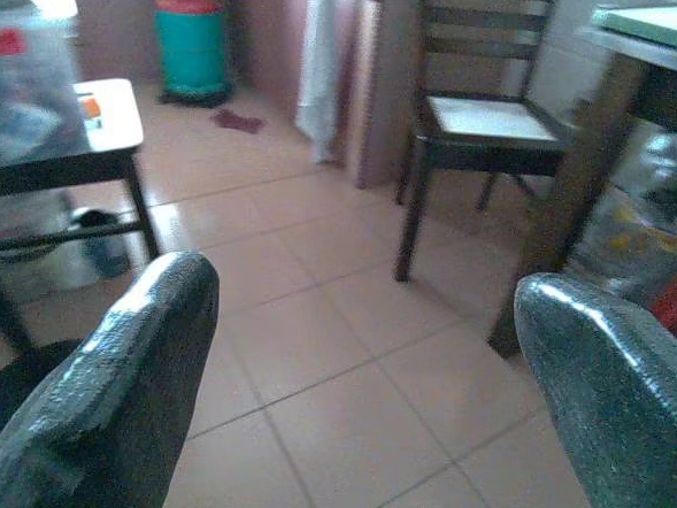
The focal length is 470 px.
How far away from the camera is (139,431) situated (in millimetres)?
64

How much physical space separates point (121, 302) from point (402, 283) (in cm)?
117.1

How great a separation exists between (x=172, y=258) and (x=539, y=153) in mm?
1052

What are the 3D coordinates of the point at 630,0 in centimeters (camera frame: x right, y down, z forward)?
(72.6, -63.1, 115.5)

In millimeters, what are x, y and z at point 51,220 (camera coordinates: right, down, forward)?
(-611, -72, 986)

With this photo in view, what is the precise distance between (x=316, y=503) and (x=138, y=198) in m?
0.67

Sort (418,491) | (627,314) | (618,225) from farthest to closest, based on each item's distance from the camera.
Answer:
1. (618,225)
2. (418,491)
3. (627,314)

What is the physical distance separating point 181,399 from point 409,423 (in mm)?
911

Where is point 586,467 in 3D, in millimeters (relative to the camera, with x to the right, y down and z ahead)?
(41, 36, 77)

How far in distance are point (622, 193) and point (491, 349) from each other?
0.46 meters

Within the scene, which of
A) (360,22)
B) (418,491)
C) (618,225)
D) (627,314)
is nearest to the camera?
(627,314)

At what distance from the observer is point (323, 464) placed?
0.85m

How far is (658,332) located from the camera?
7.0 cm

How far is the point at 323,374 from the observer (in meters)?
0.99

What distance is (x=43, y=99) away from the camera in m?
0.77

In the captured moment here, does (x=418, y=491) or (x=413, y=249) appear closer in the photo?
(x=418, y=491)

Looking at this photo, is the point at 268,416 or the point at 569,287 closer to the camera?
the point at 569,287

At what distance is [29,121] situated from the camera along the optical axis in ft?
2.54

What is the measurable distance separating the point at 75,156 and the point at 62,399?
90.7cm

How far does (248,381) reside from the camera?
964 millimetres

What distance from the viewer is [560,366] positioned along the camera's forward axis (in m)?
0.08

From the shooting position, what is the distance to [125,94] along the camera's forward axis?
3.386 ft
